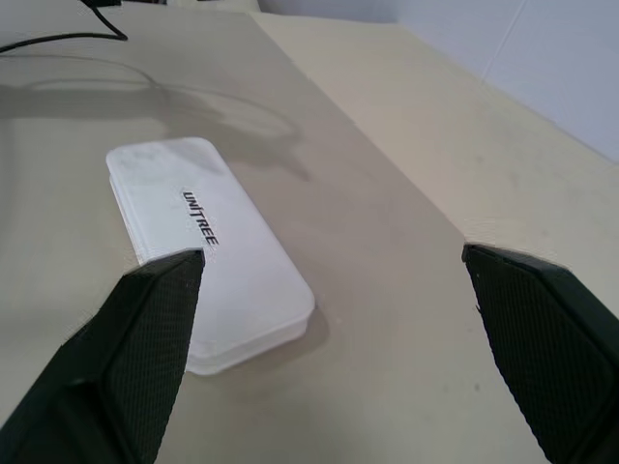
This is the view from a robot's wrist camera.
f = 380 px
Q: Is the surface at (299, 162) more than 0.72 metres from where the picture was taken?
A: No.
